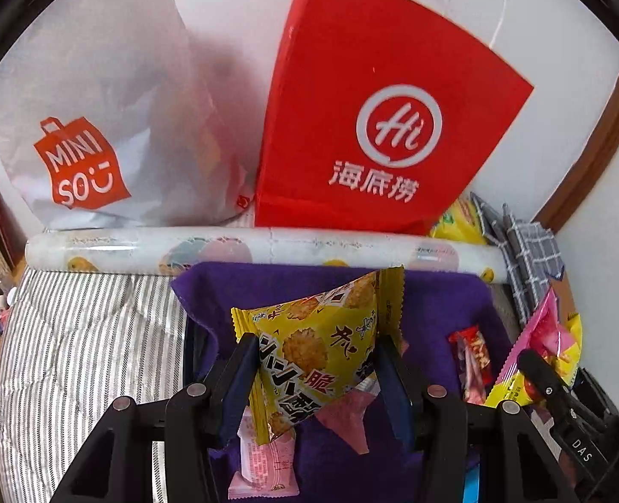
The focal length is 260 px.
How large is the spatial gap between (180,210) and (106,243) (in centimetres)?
7.8

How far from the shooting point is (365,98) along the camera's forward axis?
7.47 inches

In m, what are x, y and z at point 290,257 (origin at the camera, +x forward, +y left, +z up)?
(0.230, 0.016, -0.006)

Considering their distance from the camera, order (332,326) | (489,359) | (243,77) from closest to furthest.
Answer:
(332,326), (489,359), (243,77)

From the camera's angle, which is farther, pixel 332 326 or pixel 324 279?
pixel 324 279

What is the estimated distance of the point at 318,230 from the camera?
25.3 centimetres

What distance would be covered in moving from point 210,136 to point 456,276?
0.311 meters

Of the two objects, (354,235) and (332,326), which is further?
(354,235)

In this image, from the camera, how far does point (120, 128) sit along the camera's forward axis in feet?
0.440

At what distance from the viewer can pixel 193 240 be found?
20.8cm

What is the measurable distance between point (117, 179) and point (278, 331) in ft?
0.587

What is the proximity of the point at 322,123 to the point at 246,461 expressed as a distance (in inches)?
10.24

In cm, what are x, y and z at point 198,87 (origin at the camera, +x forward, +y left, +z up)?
(18.2, 9.6, 14.5)

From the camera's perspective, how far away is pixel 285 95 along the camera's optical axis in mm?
183

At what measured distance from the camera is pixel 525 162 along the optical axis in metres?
0.374

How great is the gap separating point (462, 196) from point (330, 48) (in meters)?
0.377

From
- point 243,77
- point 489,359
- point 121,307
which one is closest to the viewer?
point 121,307

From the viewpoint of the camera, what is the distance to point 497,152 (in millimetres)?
361

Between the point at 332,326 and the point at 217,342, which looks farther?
the point at 217,342

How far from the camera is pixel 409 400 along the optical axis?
0.067m

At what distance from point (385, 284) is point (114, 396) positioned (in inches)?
8.54

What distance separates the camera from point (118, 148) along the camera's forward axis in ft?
0.480

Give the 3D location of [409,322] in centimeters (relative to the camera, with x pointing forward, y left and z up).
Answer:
(25.6, -10.6, -7.4)
